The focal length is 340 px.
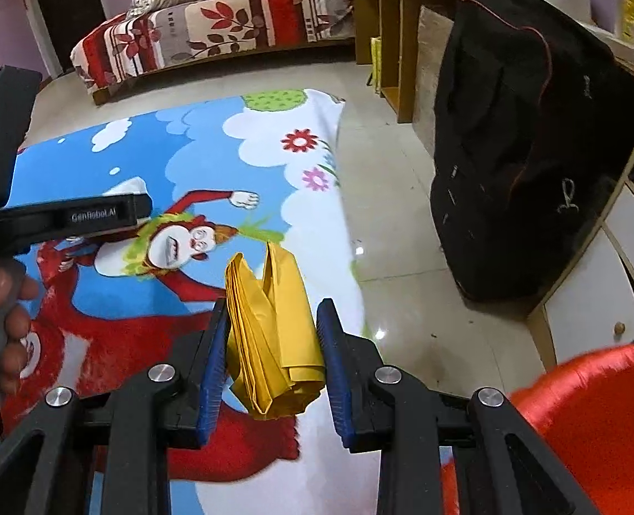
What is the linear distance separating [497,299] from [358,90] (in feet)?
4.379

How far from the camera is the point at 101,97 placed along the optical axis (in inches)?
74.23

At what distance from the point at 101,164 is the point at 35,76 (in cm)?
23.4

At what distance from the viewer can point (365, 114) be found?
1525 mm

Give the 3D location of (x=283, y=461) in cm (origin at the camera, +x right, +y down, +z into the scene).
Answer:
(-1.4, 10.5, 15.2)

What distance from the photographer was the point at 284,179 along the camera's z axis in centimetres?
28.9

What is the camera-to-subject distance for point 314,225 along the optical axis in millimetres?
254

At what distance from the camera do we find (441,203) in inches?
36.97

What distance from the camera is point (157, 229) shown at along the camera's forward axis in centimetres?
25.8

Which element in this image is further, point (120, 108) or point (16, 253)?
point (120, 108)

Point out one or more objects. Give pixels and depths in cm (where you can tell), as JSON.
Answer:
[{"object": "folded yellow paper wad", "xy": [274, 326], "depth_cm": 10.9}, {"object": "red bin", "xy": [615, 437]}, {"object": "black bag", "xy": [521, 148], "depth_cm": 53.9}]

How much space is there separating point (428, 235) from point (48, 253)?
39.48 inches

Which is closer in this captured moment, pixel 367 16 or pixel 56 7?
pixel 367 16

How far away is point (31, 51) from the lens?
2.273m

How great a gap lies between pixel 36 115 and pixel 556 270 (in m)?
3.605

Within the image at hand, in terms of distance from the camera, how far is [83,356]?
18.5 centimetres

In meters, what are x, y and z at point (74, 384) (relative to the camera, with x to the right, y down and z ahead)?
(-0.154, 0.089, 0.172)

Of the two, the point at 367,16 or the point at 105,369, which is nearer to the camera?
the point at 105,369
